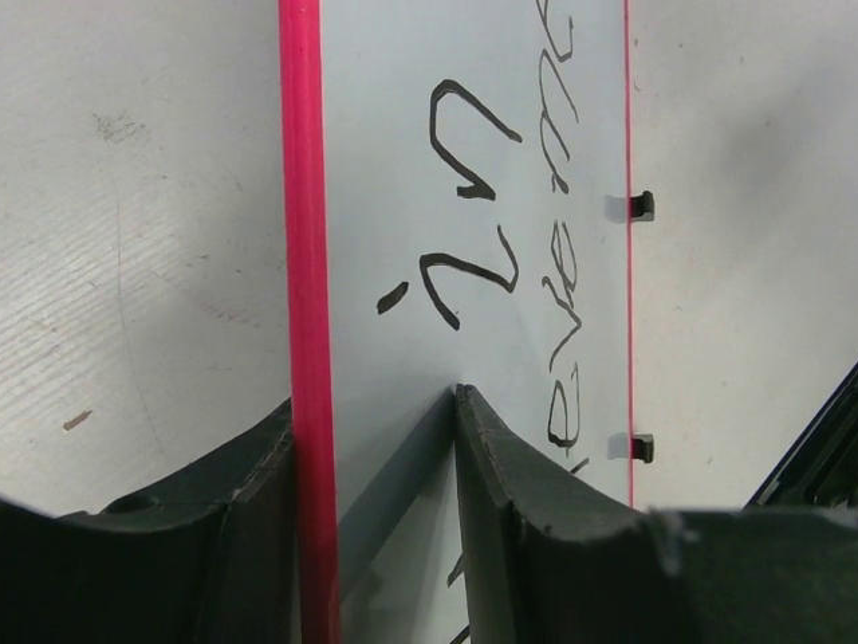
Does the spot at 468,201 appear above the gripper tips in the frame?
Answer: yes
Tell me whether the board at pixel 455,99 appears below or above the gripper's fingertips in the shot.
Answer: above
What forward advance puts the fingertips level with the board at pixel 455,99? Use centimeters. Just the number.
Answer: 7
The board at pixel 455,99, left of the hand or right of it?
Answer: right
